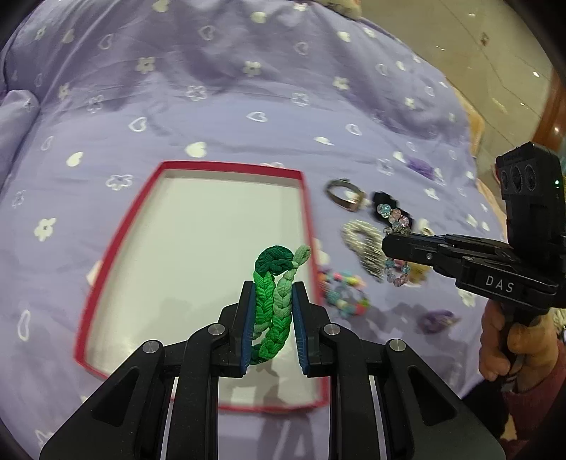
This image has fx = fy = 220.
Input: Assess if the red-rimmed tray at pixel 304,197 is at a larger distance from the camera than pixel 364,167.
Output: no
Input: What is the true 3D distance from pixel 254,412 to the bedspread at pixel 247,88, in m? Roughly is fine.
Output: Just about 0.54 m.
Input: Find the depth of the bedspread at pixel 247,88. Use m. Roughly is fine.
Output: Roughly 0.41 m.
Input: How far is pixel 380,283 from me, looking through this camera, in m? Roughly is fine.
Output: Close to 0.23 m.
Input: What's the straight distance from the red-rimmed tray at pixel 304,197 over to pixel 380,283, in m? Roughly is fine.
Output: 0.15 m
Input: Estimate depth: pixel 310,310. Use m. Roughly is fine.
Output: I'd say 0.10 m.
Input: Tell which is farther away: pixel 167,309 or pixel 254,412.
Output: It's pixel 167,309.
